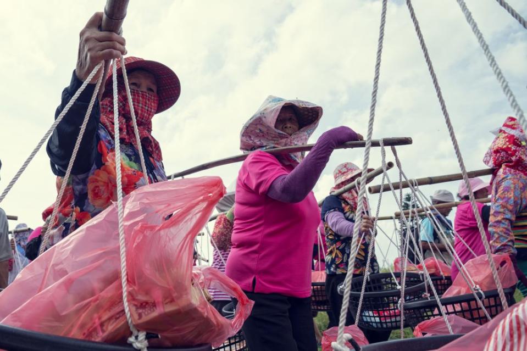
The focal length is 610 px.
Euclidean distance the purple arm sleeve located at (x=309, y=167) to the black woven basket located at (x=458, y=307)	0.96 metres
the knotted rope located at (x=71, y=161) compared to the woman wearing face mask located at (x=100, y=131), nearer	the knotted rope
the spot at (x=139, y=299) vs the black woven basket located at (x=458, y=307) nearer	the spot at (x=139, y=299)
